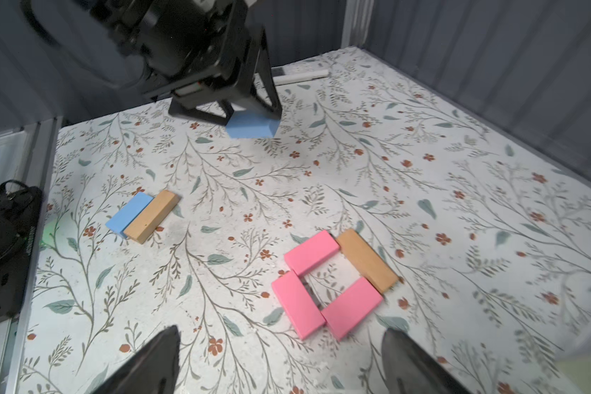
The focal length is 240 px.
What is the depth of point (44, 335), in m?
0.248
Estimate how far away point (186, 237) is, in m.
0.313
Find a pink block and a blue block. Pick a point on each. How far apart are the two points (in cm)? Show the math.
Pink block: pixel (347, 310), depth ≈ 23.8 cm
Blue block: pixel (130, 210), depth ≈ 32.3 cm
Offset across the image ≈ 28.8 cm
Depth offset = 32.3 − 23.8 = 8.5 cm
Straight-line distance = √(offset across the image² + depth offset²) = √(28.8² + 8.5²) = 30.0 cm
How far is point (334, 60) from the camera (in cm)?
59.4
